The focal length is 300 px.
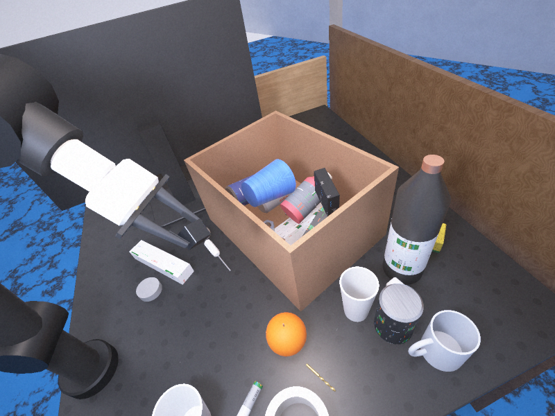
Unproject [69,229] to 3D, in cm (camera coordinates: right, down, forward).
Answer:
(-148.9, 15.6, 211.8)

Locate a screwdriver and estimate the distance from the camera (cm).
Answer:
[214,250], 78.0 cm

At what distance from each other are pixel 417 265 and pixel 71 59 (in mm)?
839

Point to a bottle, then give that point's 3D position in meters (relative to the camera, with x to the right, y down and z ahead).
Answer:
(302, 200), at (0.059, -0.017, 0.705)

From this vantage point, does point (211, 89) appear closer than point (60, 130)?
No

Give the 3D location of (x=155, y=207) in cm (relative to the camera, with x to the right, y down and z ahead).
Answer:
(-39.2, -0.1, 94.8)

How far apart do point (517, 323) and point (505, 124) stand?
398mm

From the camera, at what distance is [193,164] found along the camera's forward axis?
717 mm

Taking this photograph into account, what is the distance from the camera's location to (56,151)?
30.0cm

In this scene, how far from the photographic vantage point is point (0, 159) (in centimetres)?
28.9

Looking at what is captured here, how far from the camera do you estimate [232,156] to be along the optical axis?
0.815 meters

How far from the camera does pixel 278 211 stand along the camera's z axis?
86.9 cm

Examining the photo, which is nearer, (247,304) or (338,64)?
(247,304)

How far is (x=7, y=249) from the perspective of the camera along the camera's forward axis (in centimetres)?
206.5

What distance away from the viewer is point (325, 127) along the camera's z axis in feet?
3.798

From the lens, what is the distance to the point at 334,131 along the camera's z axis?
1.129 m

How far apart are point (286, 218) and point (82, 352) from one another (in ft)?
1.787

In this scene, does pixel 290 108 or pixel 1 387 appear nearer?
pixel 290 108

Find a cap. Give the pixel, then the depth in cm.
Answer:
[149, 289], 72.5 cm

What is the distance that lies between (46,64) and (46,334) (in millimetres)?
527

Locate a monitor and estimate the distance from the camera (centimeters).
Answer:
(149,91), 72.2 centimeters
